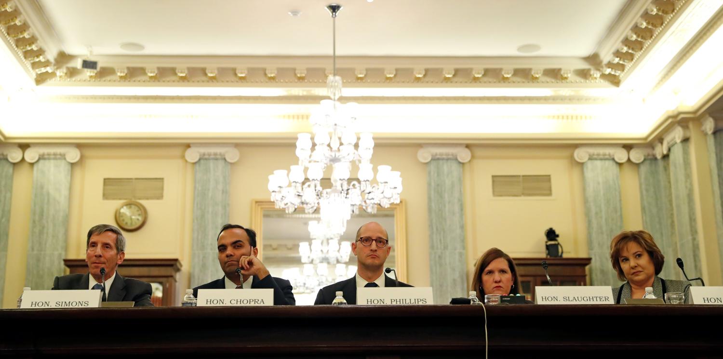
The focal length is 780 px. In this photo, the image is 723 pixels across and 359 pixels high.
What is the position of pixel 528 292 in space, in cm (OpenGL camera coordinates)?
(185, -126, -864)

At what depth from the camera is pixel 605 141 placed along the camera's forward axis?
30.1 ft

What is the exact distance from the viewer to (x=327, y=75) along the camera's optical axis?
875cm

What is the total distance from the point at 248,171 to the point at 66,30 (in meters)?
2.55

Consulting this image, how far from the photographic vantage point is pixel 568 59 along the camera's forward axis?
868 cm

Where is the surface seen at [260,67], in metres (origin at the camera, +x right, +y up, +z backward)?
(-1.12, 1.24, -8.64)

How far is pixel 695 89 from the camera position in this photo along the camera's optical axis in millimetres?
8188

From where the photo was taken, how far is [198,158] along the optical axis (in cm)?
912

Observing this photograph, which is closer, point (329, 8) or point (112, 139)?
point (329, 8)

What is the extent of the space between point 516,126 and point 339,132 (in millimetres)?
2581

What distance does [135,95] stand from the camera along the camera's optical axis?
8969 millimetres

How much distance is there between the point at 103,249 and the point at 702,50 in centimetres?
599

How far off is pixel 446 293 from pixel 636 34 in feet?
11.1

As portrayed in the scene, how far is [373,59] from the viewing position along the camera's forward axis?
859cm

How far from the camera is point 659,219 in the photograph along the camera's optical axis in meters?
8.95

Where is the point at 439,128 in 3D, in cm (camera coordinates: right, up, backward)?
(93, 61, -930)

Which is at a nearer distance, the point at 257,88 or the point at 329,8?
the point at 329,8

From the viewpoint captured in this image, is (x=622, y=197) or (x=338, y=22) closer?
(x=338, y=22)

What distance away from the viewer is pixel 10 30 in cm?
736

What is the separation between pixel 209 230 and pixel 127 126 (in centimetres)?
162

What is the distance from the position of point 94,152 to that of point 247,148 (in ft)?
5.88
